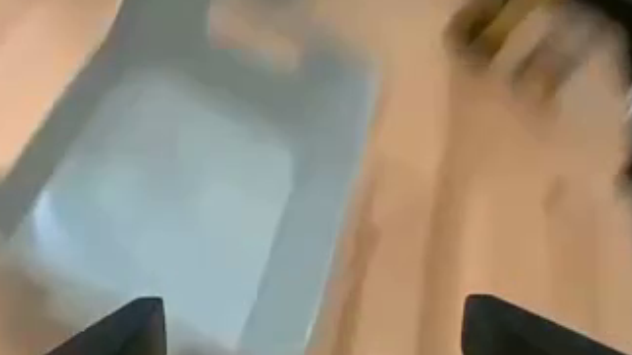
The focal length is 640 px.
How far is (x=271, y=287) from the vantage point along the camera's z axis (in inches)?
12.43

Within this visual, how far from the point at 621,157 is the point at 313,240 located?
38.3 centimetres

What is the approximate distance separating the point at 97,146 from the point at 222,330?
0.398 ft

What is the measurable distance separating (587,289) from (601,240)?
55 millimetres

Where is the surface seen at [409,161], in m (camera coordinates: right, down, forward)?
(0.063, -0.010, 0.448)

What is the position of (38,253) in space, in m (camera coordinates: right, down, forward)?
(-0.133, 0.036, 0.290)

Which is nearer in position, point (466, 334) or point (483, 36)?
point (466, 334)

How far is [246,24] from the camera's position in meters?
0.448

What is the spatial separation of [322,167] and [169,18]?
0.386ft

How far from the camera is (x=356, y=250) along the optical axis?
383 mm

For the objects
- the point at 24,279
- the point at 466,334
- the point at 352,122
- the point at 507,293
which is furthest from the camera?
the point at 507,293

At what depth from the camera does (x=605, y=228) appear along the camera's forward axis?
51.1 centimetres

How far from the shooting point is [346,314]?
0.355 m

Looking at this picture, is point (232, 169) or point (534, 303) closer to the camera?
point (232, 169)

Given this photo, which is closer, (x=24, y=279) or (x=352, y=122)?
(x=24, y=279)

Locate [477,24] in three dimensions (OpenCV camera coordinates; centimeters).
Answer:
(12.7, -12.1, 53.2)

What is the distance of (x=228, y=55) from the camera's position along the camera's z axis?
366 millimetres

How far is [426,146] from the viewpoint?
0.465 metres

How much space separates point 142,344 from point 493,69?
51.1 centimetres

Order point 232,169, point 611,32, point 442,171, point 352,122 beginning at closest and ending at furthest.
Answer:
point 352,122 < point 232,169 < point 442,171 < point 611,32

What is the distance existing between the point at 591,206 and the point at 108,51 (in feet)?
1.250

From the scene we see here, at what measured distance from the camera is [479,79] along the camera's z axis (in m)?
0.541

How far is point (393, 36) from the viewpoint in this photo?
0.519m
